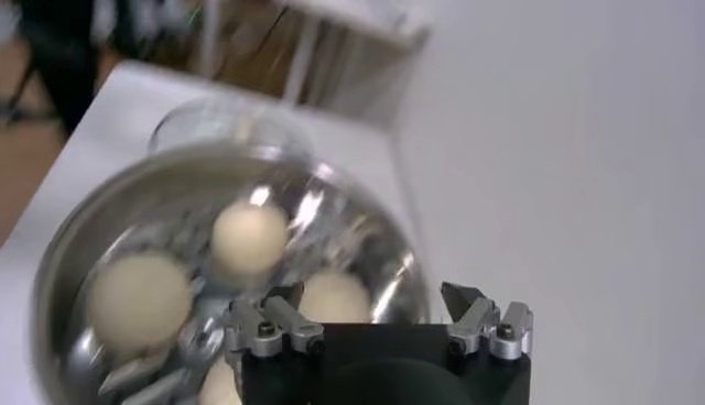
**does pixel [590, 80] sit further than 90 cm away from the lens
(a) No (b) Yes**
(a)

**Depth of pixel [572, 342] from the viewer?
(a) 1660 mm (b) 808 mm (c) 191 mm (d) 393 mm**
(d)

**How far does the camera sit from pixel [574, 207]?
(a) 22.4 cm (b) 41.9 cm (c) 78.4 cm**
(b)

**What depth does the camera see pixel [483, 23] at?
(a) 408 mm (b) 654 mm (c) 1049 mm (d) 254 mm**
(b)

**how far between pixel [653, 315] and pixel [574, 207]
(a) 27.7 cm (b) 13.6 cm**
(b)

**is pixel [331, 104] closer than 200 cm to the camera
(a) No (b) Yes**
(b)

